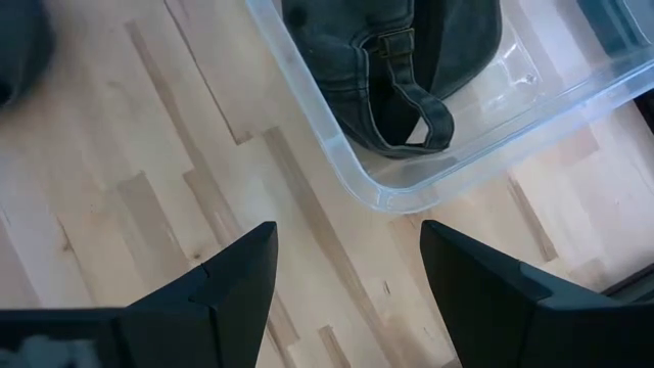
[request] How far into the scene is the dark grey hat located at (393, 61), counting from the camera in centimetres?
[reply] 21.2cm
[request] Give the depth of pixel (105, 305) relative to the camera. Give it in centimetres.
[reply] 30.2cm
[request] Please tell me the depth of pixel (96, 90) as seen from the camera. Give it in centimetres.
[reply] 31.2cm
